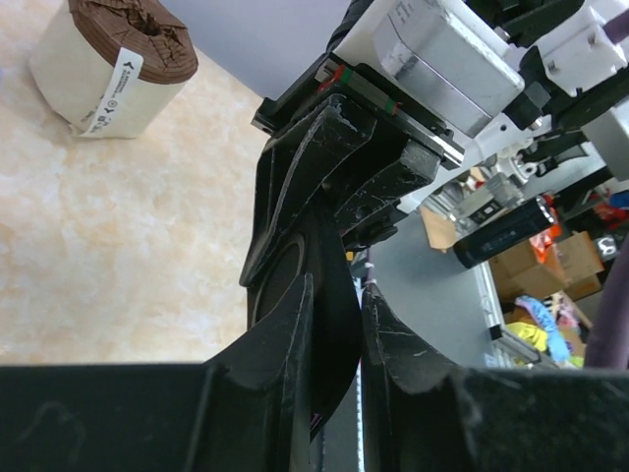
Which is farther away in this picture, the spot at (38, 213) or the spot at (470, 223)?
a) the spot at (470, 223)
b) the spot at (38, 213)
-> a)
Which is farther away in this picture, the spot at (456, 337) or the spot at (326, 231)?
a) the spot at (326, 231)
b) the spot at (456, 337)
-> b)
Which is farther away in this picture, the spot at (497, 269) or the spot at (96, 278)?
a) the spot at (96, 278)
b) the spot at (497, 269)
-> b)
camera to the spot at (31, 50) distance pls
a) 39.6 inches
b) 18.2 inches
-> b)
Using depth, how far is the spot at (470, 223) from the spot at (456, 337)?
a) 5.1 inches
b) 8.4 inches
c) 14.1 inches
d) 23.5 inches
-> c)
